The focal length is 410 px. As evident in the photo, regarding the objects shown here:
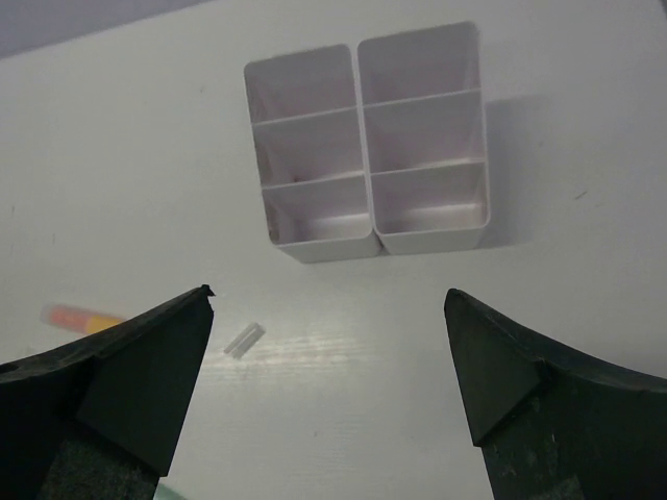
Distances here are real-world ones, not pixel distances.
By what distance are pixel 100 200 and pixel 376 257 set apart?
1.167 feet

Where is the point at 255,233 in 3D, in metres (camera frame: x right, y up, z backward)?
(-0.095, 0.014, -0.448)

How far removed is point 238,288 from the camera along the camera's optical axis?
435 mm

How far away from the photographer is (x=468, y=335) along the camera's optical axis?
0.123 metres

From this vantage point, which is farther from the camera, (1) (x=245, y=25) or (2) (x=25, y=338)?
(1) (x=245, y=25)

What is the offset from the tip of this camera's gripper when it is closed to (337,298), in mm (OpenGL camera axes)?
(0, -32, -261)

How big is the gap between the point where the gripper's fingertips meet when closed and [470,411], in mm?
60

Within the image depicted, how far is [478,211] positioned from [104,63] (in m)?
0.546

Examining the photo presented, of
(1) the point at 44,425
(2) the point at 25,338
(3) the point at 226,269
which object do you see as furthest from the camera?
(2) the point at 25,338

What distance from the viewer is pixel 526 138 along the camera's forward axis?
412 mm

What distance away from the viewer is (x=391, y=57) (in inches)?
13.24

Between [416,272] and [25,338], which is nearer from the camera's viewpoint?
[416,272]

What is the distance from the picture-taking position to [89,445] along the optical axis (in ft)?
0.259

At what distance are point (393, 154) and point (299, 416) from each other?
26.7cm

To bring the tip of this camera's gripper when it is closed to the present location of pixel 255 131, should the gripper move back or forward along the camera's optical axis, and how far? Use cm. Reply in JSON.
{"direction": "forward", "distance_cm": 20.2}

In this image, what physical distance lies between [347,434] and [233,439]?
4.44 inches

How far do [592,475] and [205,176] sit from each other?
0.478 metres

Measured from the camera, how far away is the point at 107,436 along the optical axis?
85mm

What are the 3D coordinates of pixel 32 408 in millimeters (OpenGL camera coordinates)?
(-50, -26, -65)

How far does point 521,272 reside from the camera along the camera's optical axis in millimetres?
379

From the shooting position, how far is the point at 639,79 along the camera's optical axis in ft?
1.320

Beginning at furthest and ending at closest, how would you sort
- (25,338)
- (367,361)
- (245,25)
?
(245,25), (25,338), (367,361)

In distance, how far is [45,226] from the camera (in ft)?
1.686

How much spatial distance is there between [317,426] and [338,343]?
0.079m

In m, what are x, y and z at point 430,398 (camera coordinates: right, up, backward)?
(0.080, -0.136, -0.367)

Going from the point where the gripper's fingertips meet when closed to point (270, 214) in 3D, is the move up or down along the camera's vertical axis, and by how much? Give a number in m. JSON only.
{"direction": "up", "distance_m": 0.049}

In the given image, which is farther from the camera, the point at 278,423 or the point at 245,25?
the point at 245,25
